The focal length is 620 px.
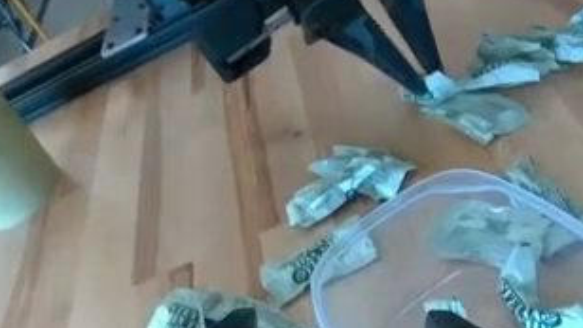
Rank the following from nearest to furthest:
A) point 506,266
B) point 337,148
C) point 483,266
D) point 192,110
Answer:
1. point 506,266
2. point 483,266
3. point 337,148
4. point 192,110

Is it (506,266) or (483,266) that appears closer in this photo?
(506,266)

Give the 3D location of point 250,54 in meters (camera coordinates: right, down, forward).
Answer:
(-0.025, -0.065, 0.380)

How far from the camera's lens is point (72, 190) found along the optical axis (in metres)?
0.47

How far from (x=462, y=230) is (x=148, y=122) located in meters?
0.29

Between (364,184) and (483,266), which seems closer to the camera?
(483,266)

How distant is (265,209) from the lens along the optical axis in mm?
359

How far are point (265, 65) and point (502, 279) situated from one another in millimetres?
284

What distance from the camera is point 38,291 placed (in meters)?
0.40

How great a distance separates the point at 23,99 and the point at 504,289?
19.92 inches

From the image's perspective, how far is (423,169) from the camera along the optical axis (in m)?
0.33

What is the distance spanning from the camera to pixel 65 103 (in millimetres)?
590

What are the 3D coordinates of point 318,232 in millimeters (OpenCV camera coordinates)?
(15, 37, 327)

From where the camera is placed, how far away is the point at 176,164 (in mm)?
434

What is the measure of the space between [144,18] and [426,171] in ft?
1.15

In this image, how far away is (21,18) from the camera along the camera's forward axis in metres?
1.17

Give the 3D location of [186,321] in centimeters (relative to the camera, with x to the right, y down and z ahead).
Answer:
(-5.5, 8.2, 31.2)

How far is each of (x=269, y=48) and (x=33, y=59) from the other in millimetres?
425

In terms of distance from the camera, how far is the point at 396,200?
0.32 m

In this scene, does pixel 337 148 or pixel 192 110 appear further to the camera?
pixel 192 110

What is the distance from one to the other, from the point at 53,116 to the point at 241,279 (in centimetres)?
33.9

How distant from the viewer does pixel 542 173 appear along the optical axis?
11.50 inches

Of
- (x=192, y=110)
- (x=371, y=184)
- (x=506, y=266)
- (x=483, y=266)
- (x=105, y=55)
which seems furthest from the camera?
(x=105, y=55)
